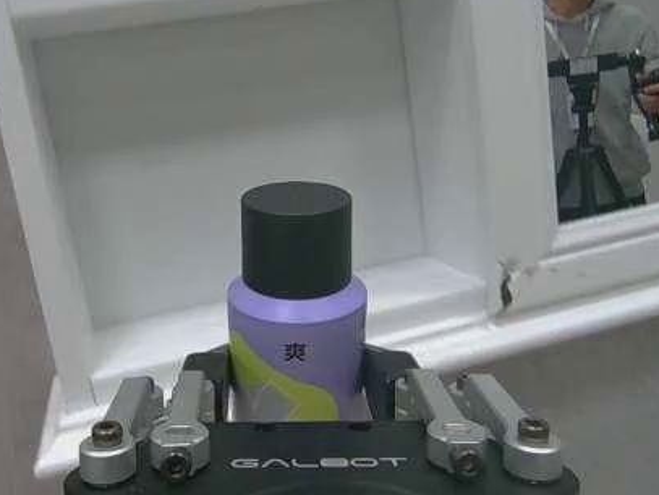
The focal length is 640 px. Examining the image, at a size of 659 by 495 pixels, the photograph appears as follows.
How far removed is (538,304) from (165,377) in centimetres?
23.7

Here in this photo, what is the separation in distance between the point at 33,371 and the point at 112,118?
0.18 meters

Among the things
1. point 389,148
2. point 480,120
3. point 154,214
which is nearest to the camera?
point 480,120

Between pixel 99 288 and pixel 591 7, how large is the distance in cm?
38.9

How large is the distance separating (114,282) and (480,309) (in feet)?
0.80

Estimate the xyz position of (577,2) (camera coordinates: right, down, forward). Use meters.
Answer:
(0.165, -0.165, 0.438)

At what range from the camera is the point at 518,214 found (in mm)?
404

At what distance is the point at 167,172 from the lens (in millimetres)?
427

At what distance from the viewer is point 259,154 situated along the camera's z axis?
17.58 inches

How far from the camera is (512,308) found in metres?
0.42

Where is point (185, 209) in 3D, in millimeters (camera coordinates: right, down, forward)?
(-100, -26, 436)

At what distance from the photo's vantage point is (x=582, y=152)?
1.481 ft

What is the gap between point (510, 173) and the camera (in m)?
0.40

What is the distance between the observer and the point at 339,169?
1.560 ft

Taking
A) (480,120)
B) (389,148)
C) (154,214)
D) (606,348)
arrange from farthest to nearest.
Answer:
(606,348), (389,148), (154,214), (480,120)

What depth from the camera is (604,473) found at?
0.61m

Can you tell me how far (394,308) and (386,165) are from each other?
0.12 meters

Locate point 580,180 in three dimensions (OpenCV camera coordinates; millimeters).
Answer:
(170, -46, 454)

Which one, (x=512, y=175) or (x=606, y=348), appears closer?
(x=512, y=175)

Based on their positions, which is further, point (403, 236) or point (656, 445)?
point (656, 445)

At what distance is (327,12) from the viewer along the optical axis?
441 millimetres

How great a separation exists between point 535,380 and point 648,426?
147mm

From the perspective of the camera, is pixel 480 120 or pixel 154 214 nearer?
pixel 480 120
